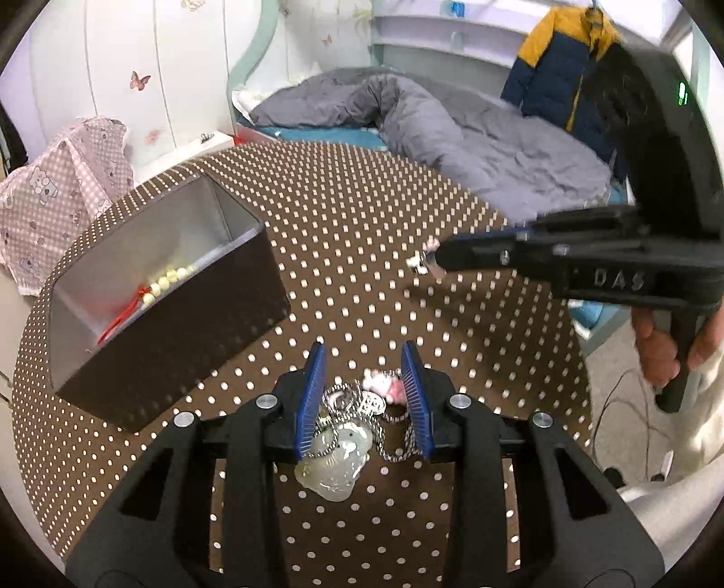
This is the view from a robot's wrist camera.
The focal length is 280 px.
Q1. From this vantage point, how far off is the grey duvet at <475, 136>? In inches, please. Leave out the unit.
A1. 33.5

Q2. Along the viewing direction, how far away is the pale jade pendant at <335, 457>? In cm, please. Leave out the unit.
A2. 10.9

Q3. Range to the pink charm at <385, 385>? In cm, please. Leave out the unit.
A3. 12.8

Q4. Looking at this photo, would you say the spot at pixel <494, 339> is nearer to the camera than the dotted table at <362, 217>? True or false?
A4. True

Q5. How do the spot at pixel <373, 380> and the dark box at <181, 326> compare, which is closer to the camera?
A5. dark box at <181, 326>

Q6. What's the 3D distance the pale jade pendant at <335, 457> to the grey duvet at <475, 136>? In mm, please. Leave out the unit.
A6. 1039

